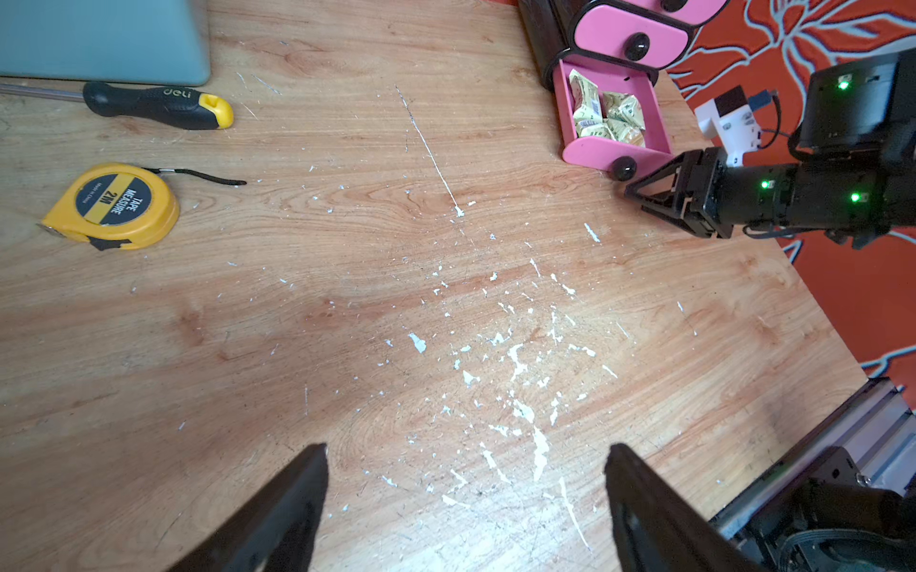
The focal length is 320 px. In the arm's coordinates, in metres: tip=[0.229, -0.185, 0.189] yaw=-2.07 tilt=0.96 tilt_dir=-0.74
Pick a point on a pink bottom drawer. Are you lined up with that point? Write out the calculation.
Pink bottom drawer: at (589, 151)
Spot straight below the gripper: (387, 450)
Gap right in the picture: about 0.221 m
Gap up in the picture: about 0.321 m
Picture right, in the arm's axes = (cos(yaw), sin(yaw)) = (cos(-2.07), sin(-2.07)) = (-0.479, -0.878)
Picture up, in the arm's axes = (-sin(yaw), cos(yaw)) = (0.878, -0.479)
Move = gap right * picture right + gap up * picture up = 0.221 * (-0.479, -0.878) + 0.321 * (0.878, -0.479) = (0.176, -0.348) m
New position = tip + move = (0.229, -0.185) + (0.176, -0.348) = (0.405, -0.533) m
Distance to move = sqrt(0.176^2 + (-0.348)^2) = 0.390 m
Lined up (within 0.02 m)? 0.390 >= 0.02, so no
